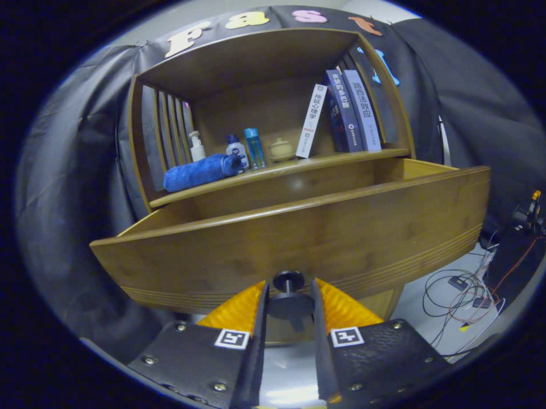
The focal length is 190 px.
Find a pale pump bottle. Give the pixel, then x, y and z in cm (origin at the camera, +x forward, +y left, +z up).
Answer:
(197, 148), at (52.8, 23.9, 20.1)

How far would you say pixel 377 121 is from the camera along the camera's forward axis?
340mm

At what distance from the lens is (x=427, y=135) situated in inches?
24.64

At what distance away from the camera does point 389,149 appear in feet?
1.02

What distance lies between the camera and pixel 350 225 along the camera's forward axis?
0.13 meters

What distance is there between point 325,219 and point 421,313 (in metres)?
0.73

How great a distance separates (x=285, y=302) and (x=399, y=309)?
701mm

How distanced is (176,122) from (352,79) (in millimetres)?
499

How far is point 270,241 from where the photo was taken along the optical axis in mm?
133

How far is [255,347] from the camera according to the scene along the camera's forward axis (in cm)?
5.5

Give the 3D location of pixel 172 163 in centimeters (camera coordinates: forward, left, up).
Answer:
(43.9, 27.2, 12.6)

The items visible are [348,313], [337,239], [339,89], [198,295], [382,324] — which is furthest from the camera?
[339,89]

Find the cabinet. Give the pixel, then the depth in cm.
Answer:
(271, 113), 57.8 cm

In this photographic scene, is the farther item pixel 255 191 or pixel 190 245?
pixel 255 191

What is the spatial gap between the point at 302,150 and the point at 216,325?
0.46 metres

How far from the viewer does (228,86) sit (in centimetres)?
51.6

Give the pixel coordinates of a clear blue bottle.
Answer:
(254, 148)

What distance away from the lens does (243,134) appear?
1.983 feet

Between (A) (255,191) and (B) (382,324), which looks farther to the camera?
(A) (255,191)

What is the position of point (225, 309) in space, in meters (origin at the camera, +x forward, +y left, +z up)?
(0.090, 0.030, -0.070)
